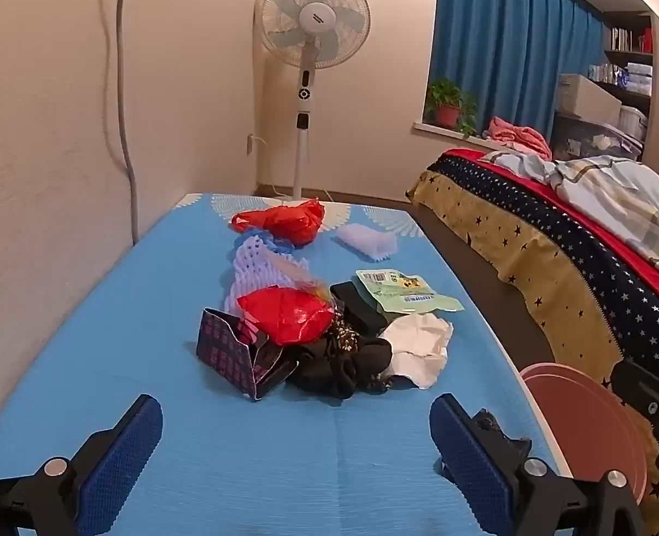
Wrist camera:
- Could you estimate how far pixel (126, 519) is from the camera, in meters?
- Looking through the camera, pixel (126, 519) is about 0.132 m away.
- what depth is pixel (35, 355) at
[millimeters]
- The depth of pixel (35, 355) is 217 mm.
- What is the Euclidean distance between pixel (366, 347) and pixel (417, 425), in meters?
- Measured point to point, pixel (366, 347) and pixel (417, 425) are 0.077 m apart.
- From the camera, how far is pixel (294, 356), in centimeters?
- Measured from the camera, pixel (294, 356) is 27.6 cm away.
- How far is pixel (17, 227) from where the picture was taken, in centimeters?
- Pixel (17, 227) sits 18.9 cm from the camera.
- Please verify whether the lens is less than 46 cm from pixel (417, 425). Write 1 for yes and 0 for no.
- 1
